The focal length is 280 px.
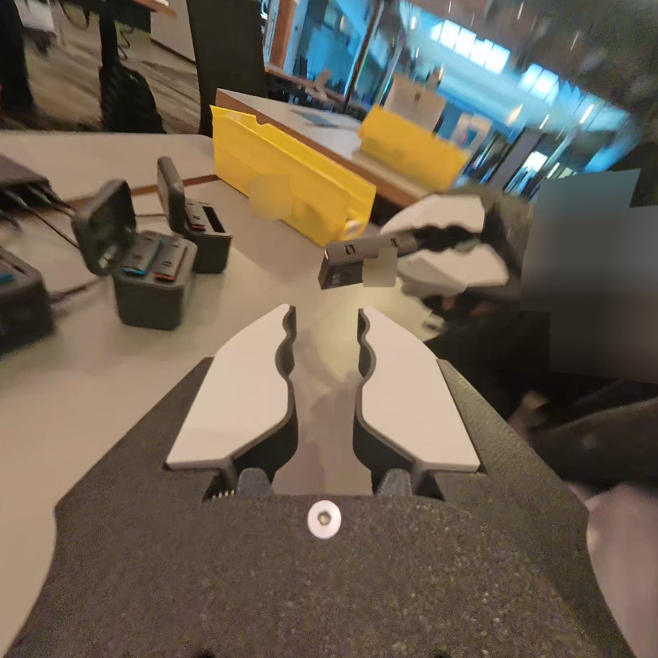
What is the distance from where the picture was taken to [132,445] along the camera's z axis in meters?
0.064

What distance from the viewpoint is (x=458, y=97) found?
185.88 inches

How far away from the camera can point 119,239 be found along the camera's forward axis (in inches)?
8.82

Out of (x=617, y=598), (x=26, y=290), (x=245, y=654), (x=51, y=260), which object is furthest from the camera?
(x=51, y=260)

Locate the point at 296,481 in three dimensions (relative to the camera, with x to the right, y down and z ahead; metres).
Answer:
(-0.023, 0.107, 0.194)

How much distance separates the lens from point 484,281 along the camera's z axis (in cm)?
18.5

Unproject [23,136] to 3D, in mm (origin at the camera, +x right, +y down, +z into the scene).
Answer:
(-402, -253, 363)

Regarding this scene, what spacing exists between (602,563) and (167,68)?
679.8 centimetres

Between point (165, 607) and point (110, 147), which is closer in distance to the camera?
point (165, 607)

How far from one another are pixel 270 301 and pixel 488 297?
22.2 centimetres

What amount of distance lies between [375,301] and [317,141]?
0.448 metres

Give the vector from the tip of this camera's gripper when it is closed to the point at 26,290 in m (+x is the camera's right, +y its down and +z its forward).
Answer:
(-0.182, -0.014, 0.023)

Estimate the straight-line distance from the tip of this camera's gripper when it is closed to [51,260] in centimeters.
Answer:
26.9

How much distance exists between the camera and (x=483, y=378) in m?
0.343

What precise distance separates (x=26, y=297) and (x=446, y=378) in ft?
0.785

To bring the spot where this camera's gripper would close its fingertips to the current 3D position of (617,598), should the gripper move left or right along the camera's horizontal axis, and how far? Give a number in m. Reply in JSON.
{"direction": "right", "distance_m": 0.200}

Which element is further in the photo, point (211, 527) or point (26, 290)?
point (26, 290)

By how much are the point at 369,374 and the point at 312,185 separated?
408 mm

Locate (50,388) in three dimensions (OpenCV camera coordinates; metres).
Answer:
(-0.177, 0.038, 0.176)

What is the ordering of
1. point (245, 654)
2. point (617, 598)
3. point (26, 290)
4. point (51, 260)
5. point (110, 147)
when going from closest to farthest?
point (245, 654) < point (26, 290) < point (617, 598) < point (51, 260) < point (110, 147)

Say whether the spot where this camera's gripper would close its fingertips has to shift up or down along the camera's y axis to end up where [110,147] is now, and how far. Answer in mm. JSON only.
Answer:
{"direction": "up", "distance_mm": 277}

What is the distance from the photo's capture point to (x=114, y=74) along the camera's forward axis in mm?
1567

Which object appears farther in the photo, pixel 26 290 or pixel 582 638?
pixel 26 290

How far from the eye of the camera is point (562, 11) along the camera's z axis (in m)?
3.198

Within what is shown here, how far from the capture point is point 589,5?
3.004 meters

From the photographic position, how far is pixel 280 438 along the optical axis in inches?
2.72

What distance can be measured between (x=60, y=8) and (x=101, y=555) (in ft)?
19.440
